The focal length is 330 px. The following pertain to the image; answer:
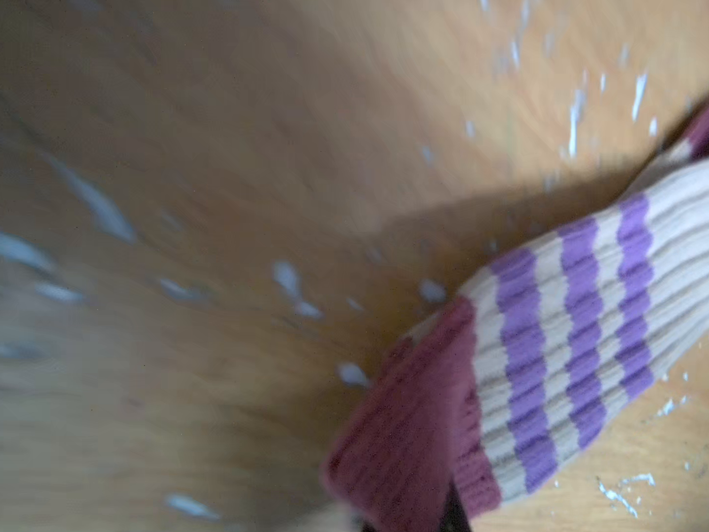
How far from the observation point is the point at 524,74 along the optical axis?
0.078 metres

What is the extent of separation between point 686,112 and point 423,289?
0.107 metres

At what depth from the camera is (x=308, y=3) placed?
0.064m

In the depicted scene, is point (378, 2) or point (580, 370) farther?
point (580, 370)

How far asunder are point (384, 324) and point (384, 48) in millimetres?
57

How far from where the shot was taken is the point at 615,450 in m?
0.130

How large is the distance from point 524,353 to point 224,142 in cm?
9.1

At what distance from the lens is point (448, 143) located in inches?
3.02

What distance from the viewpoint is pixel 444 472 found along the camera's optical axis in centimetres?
7.6

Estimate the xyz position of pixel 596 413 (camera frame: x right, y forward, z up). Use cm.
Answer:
(9.0, 11.0, -5.2)

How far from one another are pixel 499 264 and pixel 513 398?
0.137 feet

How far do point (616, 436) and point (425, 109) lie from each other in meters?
0.153

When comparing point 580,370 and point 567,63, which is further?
point 580,370

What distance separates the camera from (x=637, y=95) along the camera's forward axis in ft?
0.290

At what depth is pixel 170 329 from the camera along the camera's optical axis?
7.1 cm

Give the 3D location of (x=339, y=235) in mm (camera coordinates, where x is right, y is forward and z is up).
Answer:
(-3, 75, 6)

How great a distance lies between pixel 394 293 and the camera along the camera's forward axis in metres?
0.081

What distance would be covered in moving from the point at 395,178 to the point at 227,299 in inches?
1.70

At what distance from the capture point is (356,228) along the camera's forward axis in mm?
75

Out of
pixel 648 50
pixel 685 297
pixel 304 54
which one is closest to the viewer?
pixel 304 54

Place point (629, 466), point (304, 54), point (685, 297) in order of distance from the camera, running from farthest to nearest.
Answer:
point (629, 466), point (685, 297), point (304, 54)

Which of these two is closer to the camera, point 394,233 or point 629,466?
point 394,233

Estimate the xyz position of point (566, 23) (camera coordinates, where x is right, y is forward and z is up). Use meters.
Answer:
(0.054, 0.078, 0.057)
